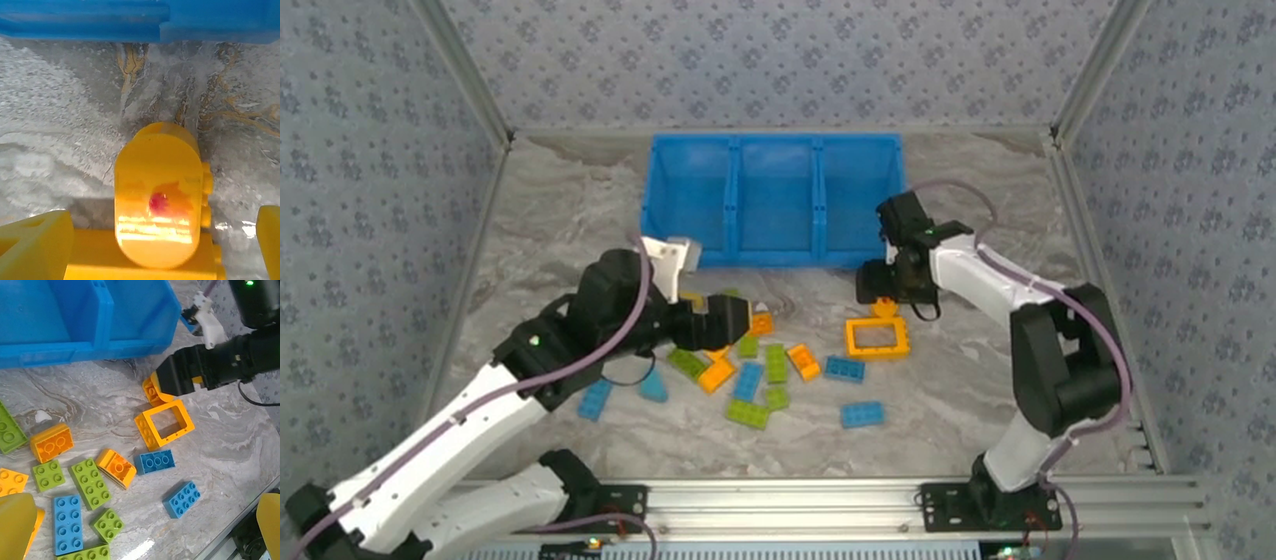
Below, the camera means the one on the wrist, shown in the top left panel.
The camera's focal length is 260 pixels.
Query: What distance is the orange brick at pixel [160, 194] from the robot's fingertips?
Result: 16 millimeters
